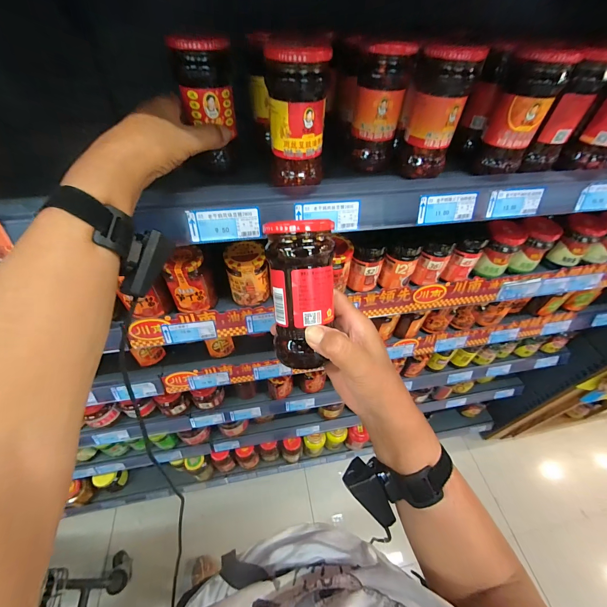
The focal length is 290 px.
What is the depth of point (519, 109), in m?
0.328
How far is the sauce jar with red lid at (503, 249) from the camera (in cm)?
53.0
